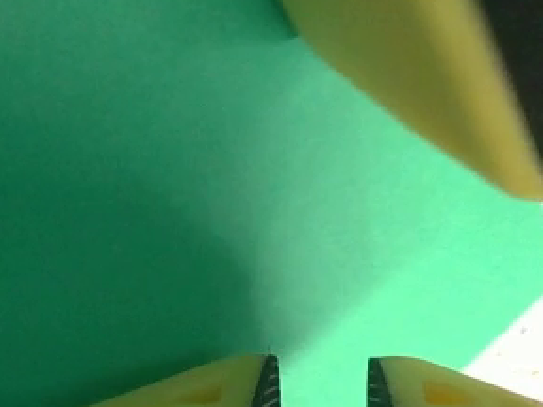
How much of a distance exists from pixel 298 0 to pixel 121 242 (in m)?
0.04

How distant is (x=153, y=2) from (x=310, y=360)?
0.180 feet

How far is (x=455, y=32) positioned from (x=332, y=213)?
4.7cm

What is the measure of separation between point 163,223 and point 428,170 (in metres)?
0.04

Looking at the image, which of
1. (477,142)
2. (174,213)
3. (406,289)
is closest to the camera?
(477,142)

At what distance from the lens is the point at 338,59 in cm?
8.4

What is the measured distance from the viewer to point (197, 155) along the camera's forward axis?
8.9cm

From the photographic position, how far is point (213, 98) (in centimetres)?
8.8

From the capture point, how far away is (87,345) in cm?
8.8

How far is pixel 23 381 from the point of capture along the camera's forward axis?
0.280ft

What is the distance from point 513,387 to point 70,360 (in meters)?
0.08

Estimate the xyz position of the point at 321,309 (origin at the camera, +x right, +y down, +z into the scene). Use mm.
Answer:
(7, 15, 106)

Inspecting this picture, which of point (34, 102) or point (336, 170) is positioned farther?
point (336, 170)

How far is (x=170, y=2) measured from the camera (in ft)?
0.27

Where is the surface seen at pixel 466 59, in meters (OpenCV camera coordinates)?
(0.016, -0.012, 0.060)

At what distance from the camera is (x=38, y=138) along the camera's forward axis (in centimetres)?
7.9

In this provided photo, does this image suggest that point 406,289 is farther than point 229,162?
Yes

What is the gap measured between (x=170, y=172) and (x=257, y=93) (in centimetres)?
1.5

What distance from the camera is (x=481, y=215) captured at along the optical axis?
118 mm

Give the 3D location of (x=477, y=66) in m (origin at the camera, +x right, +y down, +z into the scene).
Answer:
(0.017, -0.011, 0.060)

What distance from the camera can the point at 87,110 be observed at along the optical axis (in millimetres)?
81

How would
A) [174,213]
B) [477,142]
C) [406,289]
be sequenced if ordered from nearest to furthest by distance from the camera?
[477,142] → [174,213] → [406,289]

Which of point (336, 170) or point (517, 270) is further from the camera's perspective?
point (517, 270)
